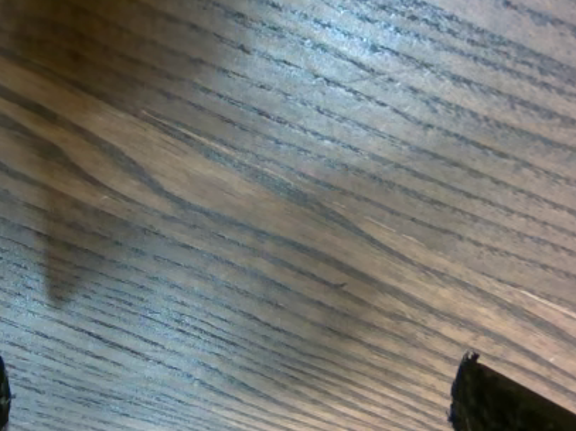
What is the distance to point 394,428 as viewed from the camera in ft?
0.482

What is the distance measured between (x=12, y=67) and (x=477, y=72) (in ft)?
0.327

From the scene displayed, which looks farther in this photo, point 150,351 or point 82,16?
point 150,351

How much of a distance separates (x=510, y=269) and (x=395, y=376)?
0.144 feet

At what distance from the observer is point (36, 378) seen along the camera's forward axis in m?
0.116

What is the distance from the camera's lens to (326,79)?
101 millimetres

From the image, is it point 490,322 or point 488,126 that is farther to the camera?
point 490,322

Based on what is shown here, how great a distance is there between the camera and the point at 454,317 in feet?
0.438

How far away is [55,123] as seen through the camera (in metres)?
0.093

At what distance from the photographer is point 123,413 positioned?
0.412 feet

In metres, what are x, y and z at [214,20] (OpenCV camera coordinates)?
(-0.015, -0.040, 0.092)

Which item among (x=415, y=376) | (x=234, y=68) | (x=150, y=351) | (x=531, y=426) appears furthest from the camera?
(x=415, y=376)

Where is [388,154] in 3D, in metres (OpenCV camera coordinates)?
(0.023, -0.014, 0.111)

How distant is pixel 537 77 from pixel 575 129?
0.70 inches

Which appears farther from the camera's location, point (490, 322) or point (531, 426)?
point (490, 322)

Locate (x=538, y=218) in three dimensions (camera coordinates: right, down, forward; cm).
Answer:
(6.4, 0.1, 12.6)

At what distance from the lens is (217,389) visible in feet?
0.420

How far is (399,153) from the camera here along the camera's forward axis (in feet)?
0.365

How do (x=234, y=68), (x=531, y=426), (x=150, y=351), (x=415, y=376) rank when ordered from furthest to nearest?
(x=415, y=376) > (x=150, y=351) > (x=234, y=68) > (x=531, y=426)

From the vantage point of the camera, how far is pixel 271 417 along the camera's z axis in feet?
0.445

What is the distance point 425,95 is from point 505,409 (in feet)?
0.214

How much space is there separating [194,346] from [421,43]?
9.2cm

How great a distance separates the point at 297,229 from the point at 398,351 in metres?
0.050
